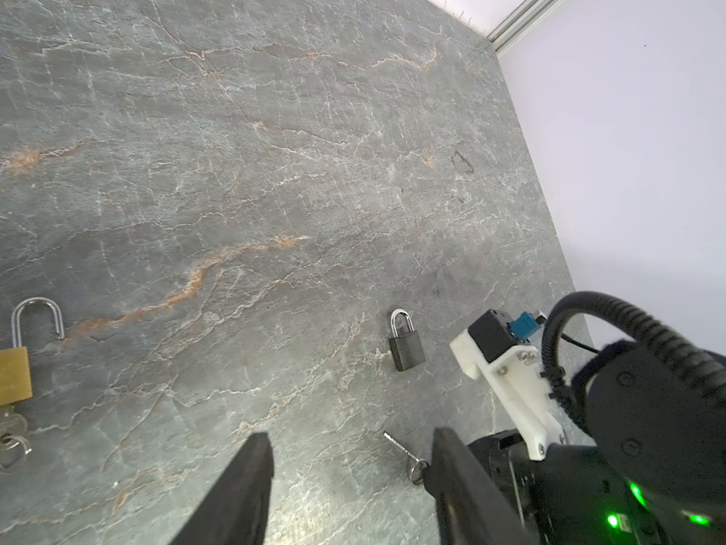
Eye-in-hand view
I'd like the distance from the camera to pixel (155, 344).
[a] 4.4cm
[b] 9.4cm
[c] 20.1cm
[c]
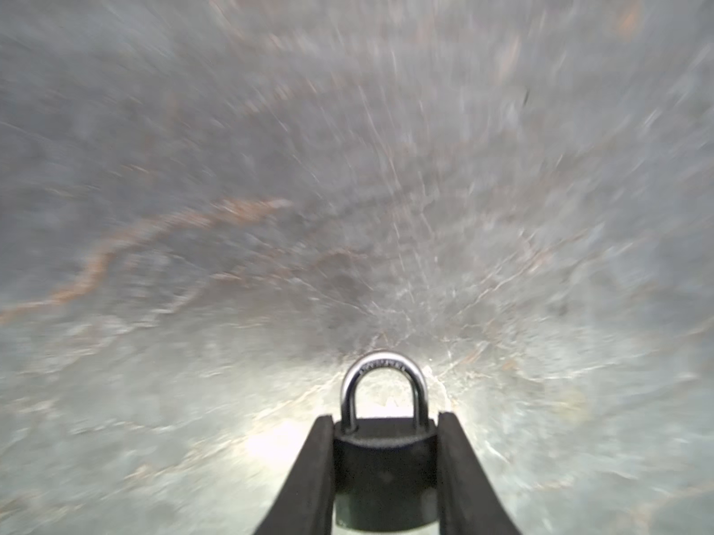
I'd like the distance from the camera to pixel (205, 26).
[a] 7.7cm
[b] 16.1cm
[b]
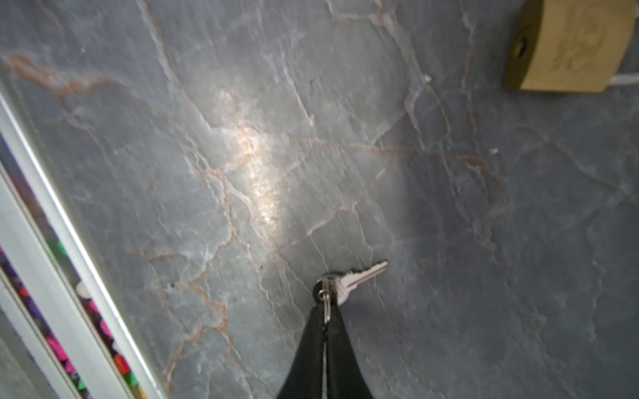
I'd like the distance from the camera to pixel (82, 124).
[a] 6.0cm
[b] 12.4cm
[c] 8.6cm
[c]
